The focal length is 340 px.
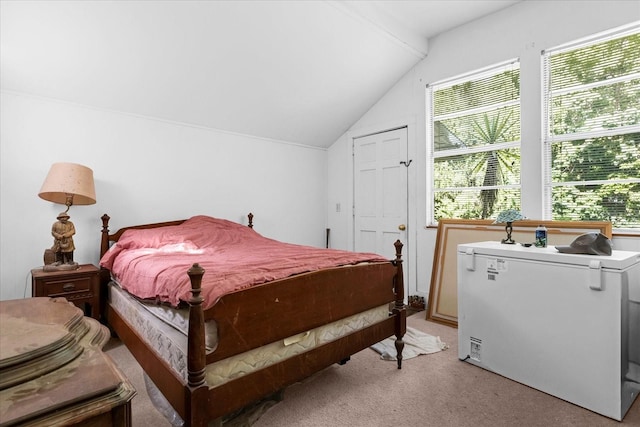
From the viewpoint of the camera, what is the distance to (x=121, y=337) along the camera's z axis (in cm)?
244

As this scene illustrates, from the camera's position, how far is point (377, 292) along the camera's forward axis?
7.57 ft

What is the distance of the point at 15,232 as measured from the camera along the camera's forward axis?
2.75m

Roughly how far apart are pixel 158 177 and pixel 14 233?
1.22 m

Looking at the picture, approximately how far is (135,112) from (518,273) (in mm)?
3586

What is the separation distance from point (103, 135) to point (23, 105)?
0.58 metres

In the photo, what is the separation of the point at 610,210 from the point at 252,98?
3.48 metres

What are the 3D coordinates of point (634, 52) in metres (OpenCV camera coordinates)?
(2.49, -1.27, 2.68)

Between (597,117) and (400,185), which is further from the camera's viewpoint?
(400,185)

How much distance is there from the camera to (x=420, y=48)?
379 cm

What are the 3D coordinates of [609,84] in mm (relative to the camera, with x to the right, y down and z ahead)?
(2377, -1059, 2783)

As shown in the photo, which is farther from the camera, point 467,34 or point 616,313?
point 467,34

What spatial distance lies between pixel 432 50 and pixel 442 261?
237 centimetres

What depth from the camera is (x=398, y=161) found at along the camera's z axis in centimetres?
411

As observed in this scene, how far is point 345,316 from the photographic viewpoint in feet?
6.79

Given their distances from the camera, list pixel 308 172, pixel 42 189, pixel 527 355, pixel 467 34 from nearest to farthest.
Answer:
pixel 527 355, pixel 42 189, pixel 467 34, pixel 308 172

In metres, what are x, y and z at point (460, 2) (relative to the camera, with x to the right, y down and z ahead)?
(1.34, -2.02, 3.24)

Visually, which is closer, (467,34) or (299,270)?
(299,270)

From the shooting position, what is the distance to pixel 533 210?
3.12 meters

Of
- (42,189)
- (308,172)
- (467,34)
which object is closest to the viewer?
(42,189)

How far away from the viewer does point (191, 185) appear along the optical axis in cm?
370

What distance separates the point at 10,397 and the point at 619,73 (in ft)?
12.8

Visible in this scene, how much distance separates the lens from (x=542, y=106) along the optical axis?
3.09 meters
